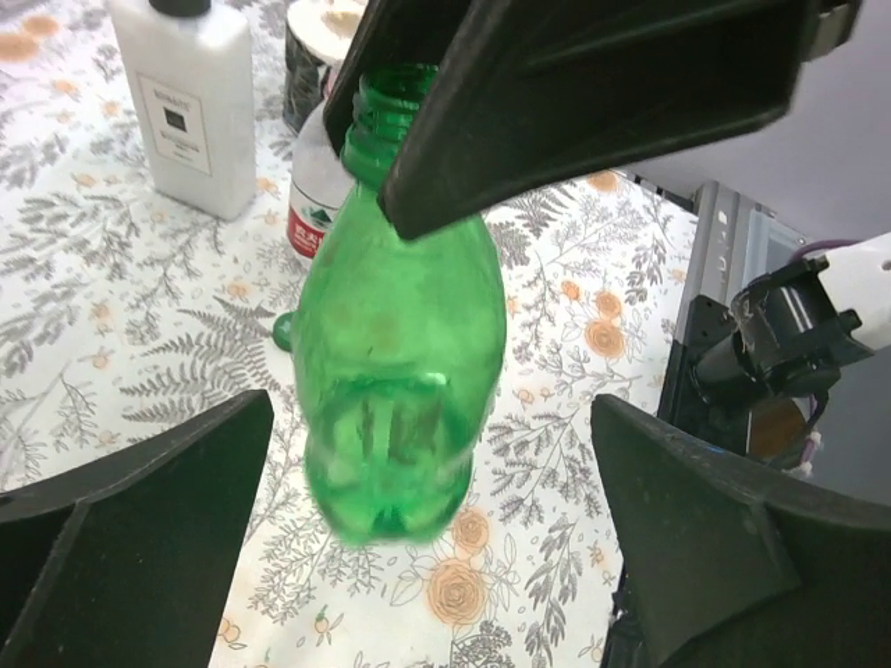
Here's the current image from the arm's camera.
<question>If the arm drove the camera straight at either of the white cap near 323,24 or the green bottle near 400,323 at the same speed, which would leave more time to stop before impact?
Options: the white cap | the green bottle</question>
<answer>the white cap</answer>
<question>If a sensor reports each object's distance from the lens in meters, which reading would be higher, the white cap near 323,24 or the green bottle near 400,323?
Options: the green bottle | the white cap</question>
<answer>the white cap</answer>
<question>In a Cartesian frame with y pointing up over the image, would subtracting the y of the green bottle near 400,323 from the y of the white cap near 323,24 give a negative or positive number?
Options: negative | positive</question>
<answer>positive</answer>
